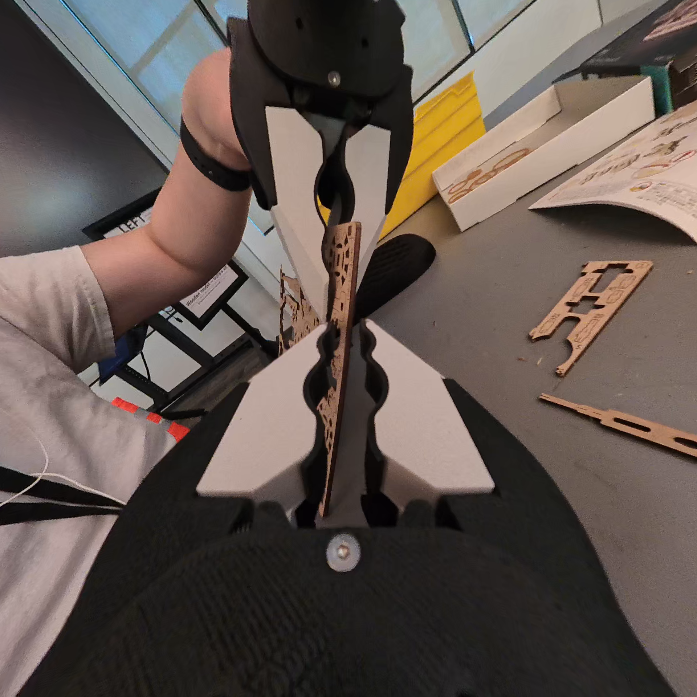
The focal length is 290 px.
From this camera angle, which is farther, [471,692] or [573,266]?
[573,266]

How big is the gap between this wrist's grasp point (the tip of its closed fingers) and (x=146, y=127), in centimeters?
307.1

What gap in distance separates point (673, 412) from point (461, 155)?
437 millimetres

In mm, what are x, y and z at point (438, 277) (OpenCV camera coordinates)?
(89, -71, 290)

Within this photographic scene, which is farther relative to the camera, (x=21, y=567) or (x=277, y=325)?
(x=277, y=325)

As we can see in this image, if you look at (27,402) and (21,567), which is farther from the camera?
(27,402)

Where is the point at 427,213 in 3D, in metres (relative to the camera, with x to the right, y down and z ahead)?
(0.119, -0.202, 0.438)

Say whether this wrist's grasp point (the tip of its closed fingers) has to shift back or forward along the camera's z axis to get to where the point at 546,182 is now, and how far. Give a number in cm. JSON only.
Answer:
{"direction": "forward", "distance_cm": 13.4}

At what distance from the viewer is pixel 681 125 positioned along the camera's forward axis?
0.684ft

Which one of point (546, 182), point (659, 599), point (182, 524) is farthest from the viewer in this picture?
point (546, 182)

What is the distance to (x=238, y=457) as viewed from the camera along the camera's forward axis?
71 mm

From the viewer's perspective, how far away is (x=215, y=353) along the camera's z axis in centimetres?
292.8

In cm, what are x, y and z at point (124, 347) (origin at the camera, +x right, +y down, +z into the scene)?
(-110.3, -0.4, 144.1)

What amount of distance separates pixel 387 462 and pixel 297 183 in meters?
0.131

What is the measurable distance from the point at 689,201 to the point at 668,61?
17.2 cm

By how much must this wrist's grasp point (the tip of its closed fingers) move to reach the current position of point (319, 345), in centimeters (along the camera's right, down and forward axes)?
(-1.0, 1.2, -3.9)

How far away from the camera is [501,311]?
204 mm

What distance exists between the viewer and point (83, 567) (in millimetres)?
209

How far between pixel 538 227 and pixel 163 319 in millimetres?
1723

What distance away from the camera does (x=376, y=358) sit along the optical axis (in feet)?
0.345

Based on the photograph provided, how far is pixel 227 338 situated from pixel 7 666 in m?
2.919

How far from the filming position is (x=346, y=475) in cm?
18.9

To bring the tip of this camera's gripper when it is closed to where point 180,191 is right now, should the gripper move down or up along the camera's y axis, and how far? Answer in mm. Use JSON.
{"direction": "up", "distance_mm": 137}

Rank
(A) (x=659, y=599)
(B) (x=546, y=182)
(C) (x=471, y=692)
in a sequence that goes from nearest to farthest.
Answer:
1. (C) (x=471, y=692)
2. (A) (x=659, y=599)
3. (B) (x=546, y=182)

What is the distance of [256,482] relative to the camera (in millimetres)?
65

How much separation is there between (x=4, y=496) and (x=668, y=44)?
625 millimetres

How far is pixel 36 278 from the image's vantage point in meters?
0.295
